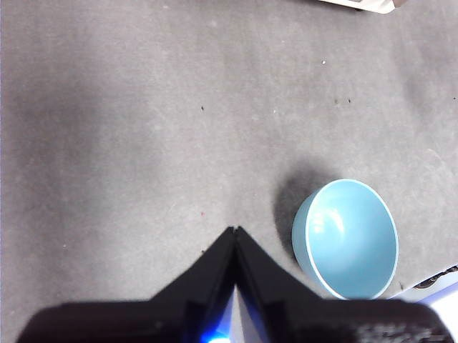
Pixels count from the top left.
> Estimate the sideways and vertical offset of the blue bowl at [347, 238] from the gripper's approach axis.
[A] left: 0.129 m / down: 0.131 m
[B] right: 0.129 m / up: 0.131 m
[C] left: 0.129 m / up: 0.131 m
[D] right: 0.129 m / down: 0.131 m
[D]
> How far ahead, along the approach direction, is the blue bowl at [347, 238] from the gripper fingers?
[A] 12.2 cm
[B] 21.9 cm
[B]
